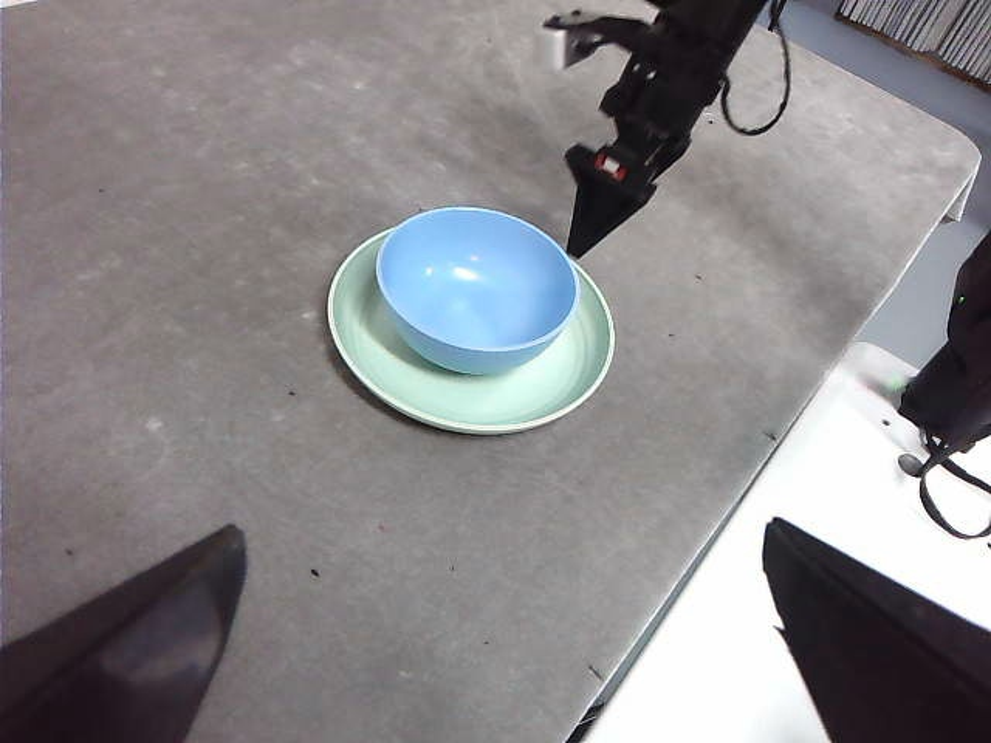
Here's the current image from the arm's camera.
1. Find the left/right offset of the plate at <466, 400> relative to the tips of the gripper. (Unit: inches) Number only. Use signs: + is left.
1
2. can u tell if the bowl at <476, 288> is left or right of gripper
left
3. What advance is still needed to bring the fingertips level with the bowl at <476, 288>? (Unit: inches) Number only.
16
